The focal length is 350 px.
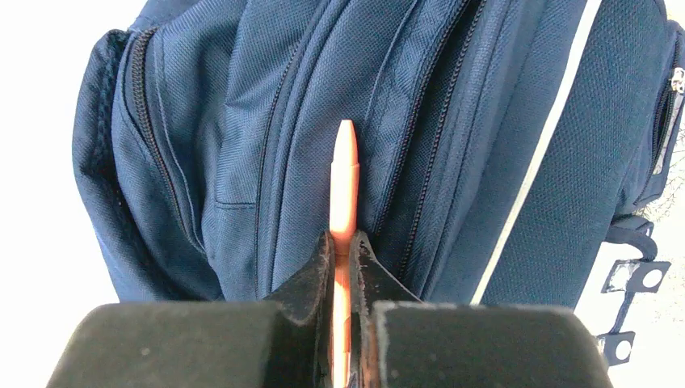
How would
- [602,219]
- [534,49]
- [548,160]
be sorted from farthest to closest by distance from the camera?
[602,219] → [548,160] → [534,49]

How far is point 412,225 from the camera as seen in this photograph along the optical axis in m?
0.140

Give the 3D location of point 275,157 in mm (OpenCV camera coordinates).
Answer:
(-27, -16, 136)

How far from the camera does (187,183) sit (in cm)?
15.0

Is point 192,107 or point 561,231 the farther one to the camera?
point 561,231

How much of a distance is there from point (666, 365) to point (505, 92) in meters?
0.371

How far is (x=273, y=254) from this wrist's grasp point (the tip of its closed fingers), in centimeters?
3.2

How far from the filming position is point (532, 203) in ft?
0.496

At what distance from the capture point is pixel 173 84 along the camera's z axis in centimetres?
12.8

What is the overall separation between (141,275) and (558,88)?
0.193m

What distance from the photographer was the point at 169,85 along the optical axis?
5.02 inches

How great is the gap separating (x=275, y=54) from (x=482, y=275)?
0.129 metres

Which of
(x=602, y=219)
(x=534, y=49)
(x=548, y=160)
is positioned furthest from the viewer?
(x=602, y=219)

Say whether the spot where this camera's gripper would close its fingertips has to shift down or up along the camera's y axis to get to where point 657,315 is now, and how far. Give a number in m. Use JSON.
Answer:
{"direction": "down", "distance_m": 0.093}

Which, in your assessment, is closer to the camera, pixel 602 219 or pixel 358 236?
pixel 358 236

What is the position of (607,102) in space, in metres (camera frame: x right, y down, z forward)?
(0.109, -0.040, 0.144)

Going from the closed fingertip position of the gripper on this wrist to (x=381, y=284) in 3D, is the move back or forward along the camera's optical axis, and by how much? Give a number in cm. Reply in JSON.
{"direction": "back", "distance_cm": 6.1}

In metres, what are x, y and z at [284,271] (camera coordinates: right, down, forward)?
(-0.027, 0.032, 0.155)

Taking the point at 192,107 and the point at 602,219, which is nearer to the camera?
the point at 192,107

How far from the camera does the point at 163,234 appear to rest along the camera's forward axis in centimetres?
16.1

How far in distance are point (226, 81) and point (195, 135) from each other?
0.026m

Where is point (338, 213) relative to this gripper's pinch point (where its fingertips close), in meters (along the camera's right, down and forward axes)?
(-0.002, -0.012, -0.013)

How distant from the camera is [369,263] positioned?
105mm

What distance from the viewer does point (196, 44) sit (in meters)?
0.123

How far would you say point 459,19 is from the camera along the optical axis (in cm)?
11.6

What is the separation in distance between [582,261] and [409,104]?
0.125 m

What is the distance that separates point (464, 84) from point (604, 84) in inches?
2.66
